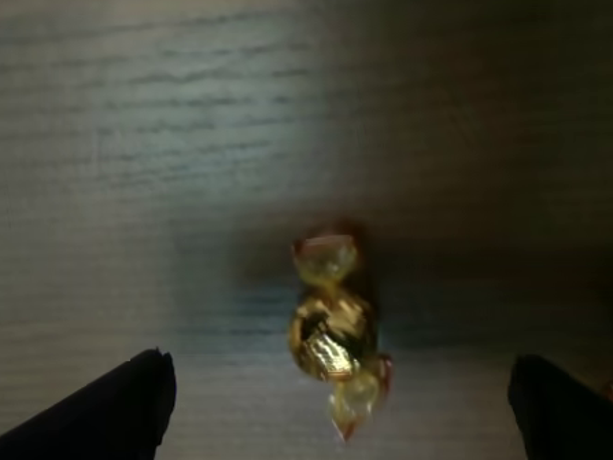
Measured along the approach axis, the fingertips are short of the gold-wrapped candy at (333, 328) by 7mm.
